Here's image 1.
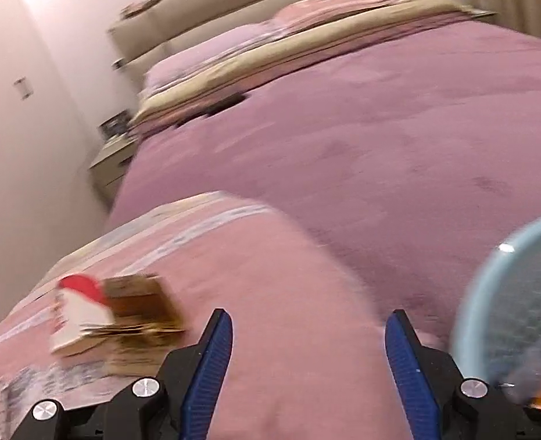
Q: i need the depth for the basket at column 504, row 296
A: The basket at column 504, row 296 sits about 0.24 m away.
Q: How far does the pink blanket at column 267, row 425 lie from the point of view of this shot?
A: The depth is 0.19 m.
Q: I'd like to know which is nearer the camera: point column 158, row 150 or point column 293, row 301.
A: Point column 293, row 301 is closer to the camera.
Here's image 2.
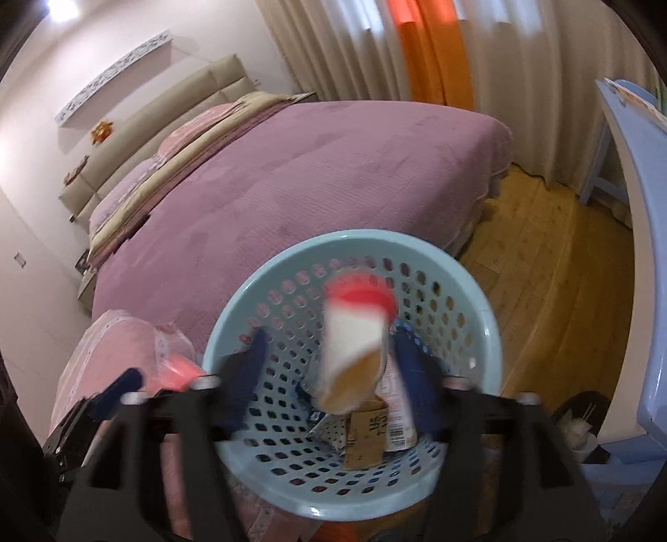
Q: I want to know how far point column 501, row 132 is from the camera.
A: About 0.73 m from the camera.
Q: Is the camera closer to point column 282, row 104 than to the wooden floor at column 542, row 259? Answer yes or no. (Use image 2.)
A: no
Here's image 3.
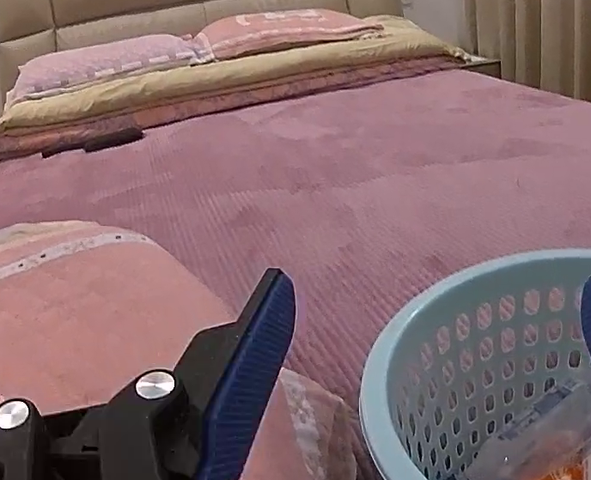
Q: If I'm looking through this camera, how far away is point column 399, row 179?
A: 1.00 m.
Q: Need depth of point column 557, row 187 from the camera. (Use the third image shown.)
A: Depth: 0.86 m.
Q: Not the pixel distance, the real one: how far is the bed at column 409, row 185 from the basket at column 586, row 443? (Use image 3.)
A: Estimated: 0.67 m.
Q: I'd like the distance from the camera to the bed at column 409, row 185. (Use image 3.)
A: Approximately 0.96 m.
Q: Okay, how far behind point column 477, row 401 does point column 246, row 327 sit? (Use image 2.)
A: by 0.20 m
